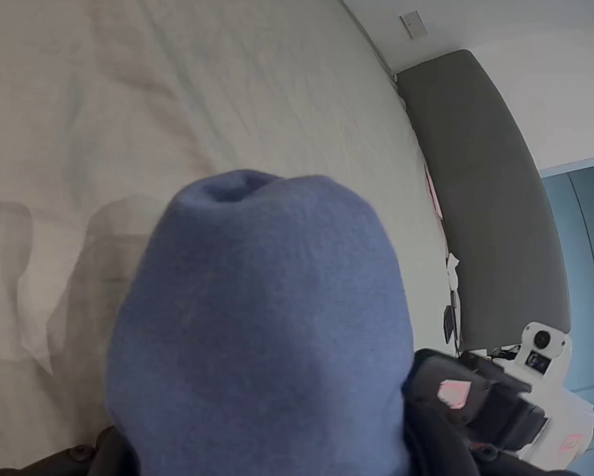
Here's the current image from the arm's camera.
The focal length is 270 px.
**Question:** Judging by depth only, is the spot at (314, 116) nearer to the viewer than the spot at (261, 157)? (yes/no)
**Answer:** no

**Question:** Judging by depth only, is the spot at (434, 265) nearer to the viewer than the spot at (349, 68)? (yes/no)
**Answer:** no

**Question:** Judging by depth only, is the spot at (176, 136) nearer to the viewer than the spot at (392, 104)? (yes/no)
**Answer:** yes

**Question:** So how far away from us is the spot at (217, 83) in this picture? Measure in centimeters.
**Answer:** 13.7

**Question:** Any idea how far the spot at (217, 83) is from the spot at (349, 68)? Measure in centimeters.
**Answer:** 39.6

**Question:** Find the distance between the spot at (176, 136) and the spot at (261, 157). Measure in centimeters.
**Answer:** 5.6

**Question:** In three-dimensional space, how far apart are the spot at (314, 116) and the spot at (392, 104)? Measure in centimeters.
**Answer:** 70.3

